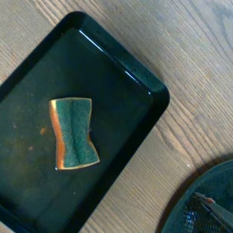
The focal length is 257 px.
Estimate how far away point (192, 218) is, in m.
0.091
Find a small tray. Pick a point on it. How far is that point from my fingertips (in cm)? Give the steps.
Where the fingertips would meet: pixel (84, 205), depth ≈ 9.5 cm
Small tray: pixel (15, 154), depth ≈ 33.7 cm
Ahead = object depth - fingertip depth = 33.7 - 9.5 = 24.2 cm
Right of the fingertips ≈ -9.3 cm
Down from the fingertips ≈ 1.8 cm
Straight-line distance = √(ahead² + right² + down²) = √(24.2² + (-9.3)² + 1.8²) = 26.0 cm
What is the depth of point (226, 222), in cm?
7.1
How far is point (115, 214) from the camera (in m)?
0.365
